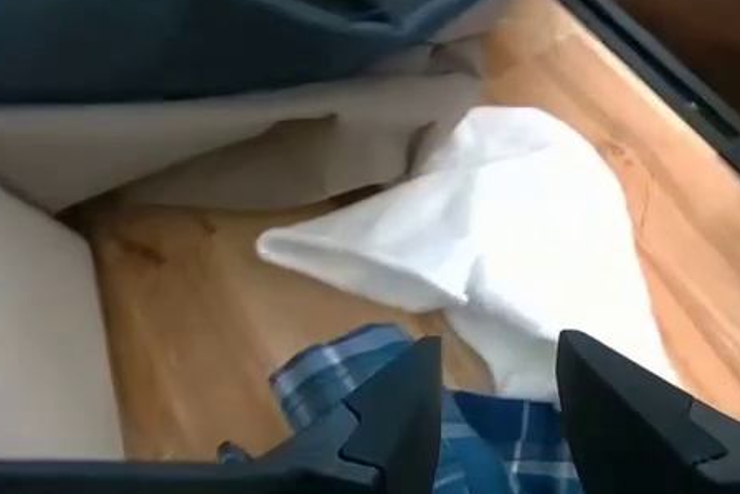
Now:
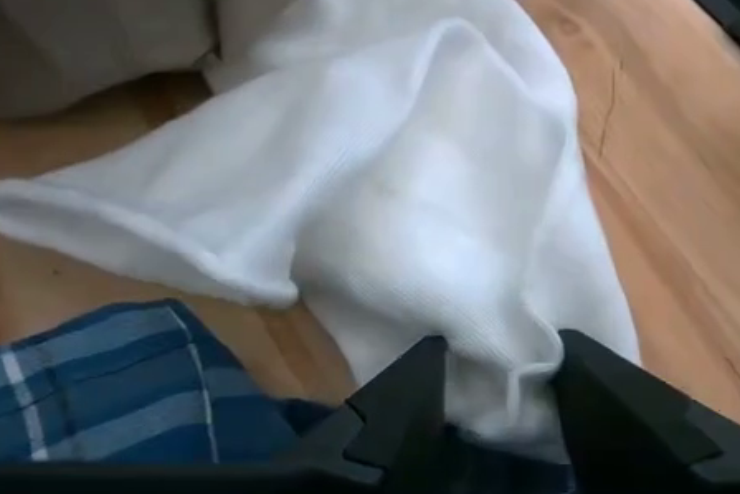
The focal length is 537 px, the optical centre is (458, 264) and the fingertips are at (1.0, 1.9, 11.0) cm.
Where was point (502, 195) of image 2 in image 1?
[583, 261]
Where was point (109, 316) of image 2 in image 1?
[370, 329]
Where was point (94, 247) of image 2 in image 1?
[333, 272]
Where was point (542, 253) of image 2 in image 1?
[608, 299]
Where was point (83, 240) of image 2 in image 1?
[325, 268]
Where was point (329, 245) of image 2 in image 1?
[477, 279]
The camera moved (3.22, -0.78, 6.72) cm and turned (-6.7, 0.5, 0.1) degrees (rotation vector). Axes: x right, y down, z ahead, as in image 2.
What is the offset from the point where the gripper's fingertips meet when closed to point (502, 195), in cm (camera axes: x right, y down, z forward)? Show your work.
Match in image 1: (583, 261)
Lens distortion: small
Without the rotation = (583, 261) rotated by (6.7, -0.5, -0.1) degrees = (579, 198)
Parallax in x = 579 - 502 = 77 px
Pixels from centre = 579 - 458 = 121 px
Depth = (focal length * move right - pixels from centre * move ahead) / parallax = (537 * 3.22 - 121 * 6.72) / 77 = (1729.14 - 813.12) / 77 = 916.02 / 77 = 11.9 cm
Right of the camera = (x - centre x) * depth / focal length = (502 - 458) * 11.9 / 537 = 1.0 cm
Down from the camera = (y - centre y) * depth / focal length = (195 - 264) * 11.9 / 537 = -1.5 cm
From the fingertips = (right, down, depth) - fingertips = (1.0, -1.5, 11.9) - (1.0, 1.9, 11.0) = (0.0, -3.4, 0.9) cm
Would the fingertips close on that exact spot? no
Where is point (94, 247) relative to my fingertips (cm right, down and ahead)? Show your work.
Match in image 1: (333, 272)
Lens distortion: small
Without the rotation = (333, 272) rotated by (6.7, -0.5, -0.1) degrees = (327, 209)
Parallax in x = 327 - 94 = 233 px
Pixels from centre = 327 - 458 = -131 px
Depth = (focal length * move right - pixels from centre * move ahead) / parallax = (537 * 3.22 - (-131) * 6.72) / 233 = (1729.14 - (-880.32)) / 233 = 2609.46 / 233 = 11.2 cm
Right of the camera = (x - centre x) * depth / focal length = (94 - 458) * 11.2 / 537 = -7.6 cm
Down from the camera = (y - centre y) * depth / focal length = (247 - 264) * 11.2 / 537 = -0.4 cm
From the fingertips = (right, down, depth) - fingertips = (-7.6, -0.4, 11.2) - (1.0, 1.9, 11.0) = (-8.6, -2.3, 0.2) cm
Would the fingertips close on that exact spot? no
